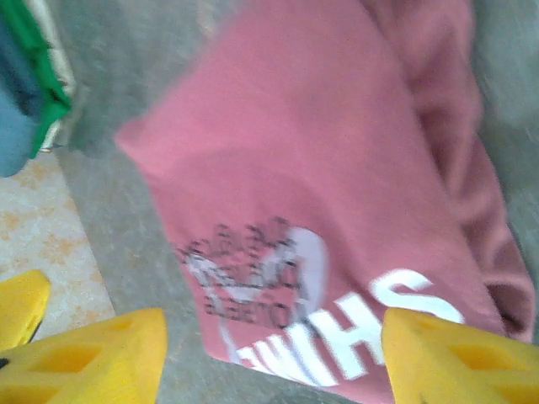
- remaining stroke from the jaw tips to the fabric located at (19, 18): 0.327 metres
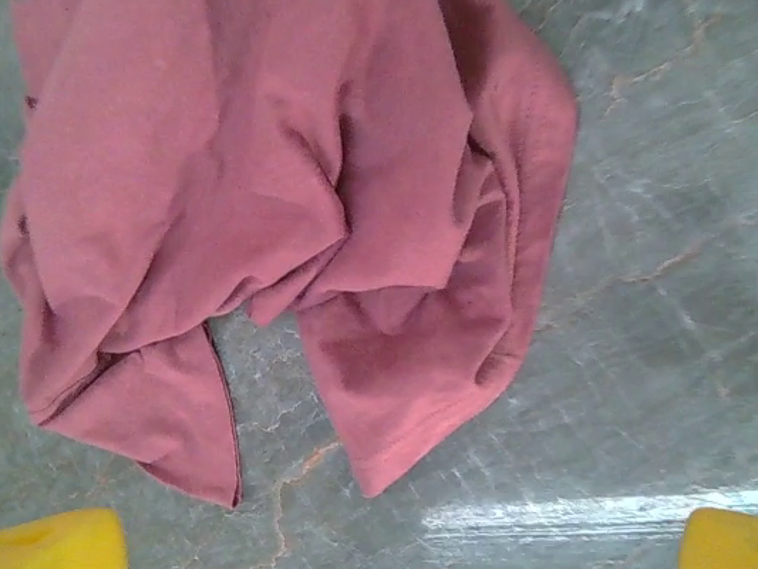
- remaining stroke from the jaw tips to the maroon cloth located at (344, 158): 0.165 metres
